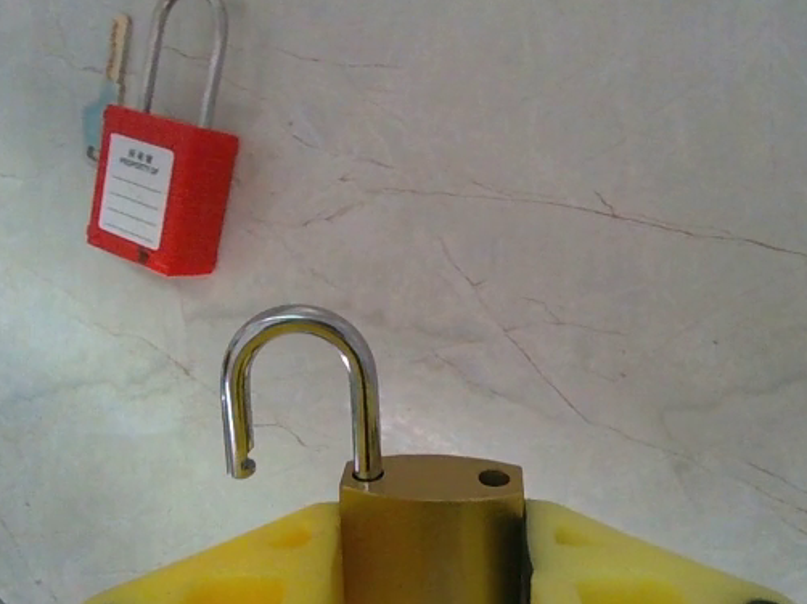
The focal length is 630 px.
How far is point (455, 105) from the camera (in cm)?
16.5
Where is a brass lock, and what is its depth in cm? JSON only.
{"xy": [433, 522], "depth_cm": 8.0}
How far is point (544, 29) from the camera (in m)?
0.153
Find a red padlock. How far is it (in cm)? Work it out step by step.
Position in the image: (164, 169)
Endpoints: (104, 116), (233, 135)
Apparent size = sqrt((233 - 104)^2 + (135 - 116)^2) = 130 px
Actual size: about 4.0 cm
Depth = focal length * actual size / apparent size = 630 * 4.0 / 130 = 19.4 cm
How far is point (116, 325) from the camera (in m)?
0.228
